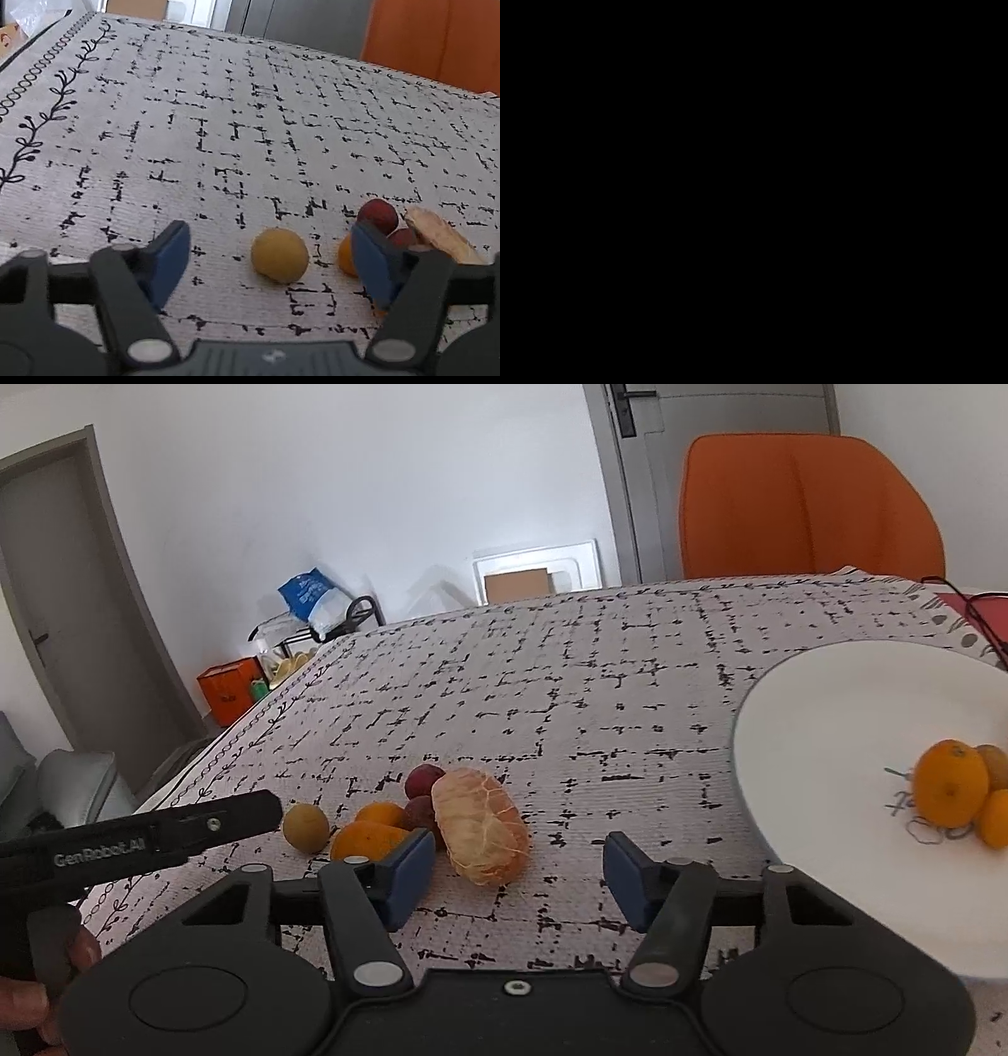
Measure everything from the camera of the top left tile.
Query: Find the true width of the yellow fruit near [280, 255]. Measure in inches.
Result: Around 1.1 inches, I'd say.
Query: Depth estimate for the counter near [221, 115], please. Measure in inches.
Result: It's 12.3 inches away.
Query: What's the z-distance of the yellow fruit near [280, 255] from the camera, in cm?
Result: Close to 18.7 centimeters.
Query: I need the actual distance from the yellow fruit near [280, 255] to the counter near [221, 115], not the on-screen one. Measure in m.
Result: Approximately 0.149 meters.
